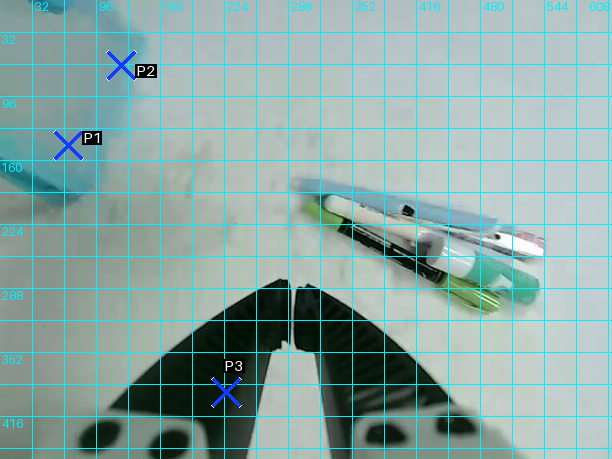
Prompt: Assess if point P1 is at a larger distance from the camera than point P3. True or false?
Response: True

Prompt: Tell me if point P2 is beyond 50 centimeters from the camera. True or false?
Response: False

